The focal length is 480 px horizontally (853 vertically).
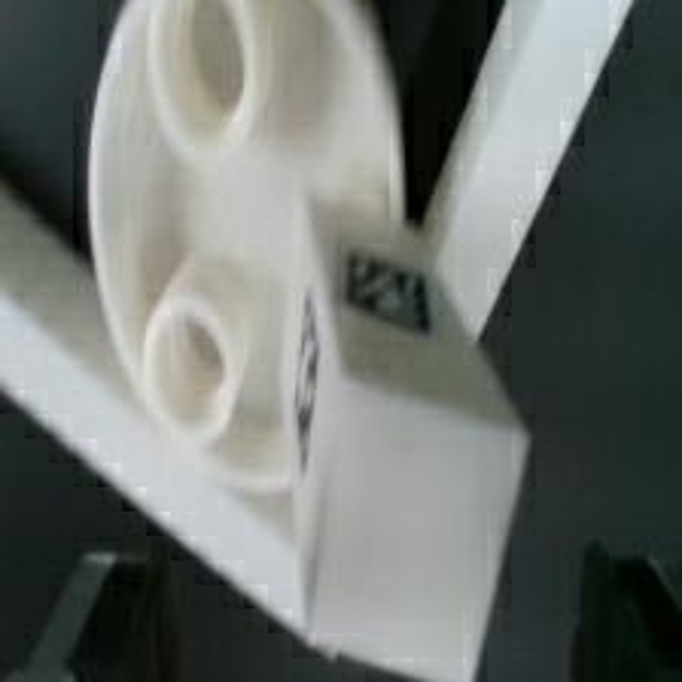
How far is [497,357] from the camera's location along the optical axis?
19.2 cm

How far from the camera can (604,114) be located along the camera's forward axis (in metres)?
0.165

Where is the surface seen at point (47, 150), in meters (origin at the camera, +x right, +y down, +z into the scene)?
(-0.113, -0.039, 0.182)

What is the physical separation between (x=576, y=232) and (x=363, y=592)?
0.124m

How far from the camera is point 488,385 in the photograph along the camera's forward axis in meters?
0.096

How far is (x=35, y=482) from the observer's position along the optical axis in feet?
0.729

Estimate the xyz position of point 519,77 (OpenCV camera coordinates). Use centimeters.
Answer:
(4.8, -4.1, 13.5)

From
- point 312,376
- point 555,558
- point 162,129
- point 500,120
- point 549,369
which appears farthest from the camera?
point 555,558

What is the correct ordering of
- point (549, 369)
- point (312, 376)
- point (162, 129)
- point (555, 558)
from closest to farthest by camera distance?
point (312, 376)
point (162, 129)
point (549, 369)
point (555, 558)

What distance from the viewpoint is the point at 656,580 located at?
0.244 feet

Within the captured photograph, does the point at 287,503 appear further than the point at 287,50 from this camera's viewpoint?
Yes

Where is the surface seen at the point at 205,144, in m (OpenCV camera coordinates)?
(-0.043, -0.033, 0.147)

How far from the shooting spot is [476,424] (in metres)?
0.087

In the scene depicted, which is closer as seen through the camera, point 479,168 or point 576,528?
point 479,168

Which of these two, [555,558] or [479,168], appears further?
[555,558]

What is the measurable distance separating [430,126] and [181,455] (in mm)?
112

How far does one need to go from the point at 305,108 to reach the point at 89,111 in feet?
0.269

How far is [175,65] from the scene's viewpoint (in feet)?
0.491

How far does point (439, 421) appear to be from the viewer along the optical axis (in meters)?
0.087

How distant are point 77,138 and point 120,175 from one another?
33 millimetres

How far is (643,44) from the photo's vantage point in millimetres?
159

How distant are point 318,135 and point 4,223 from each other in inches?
4.77
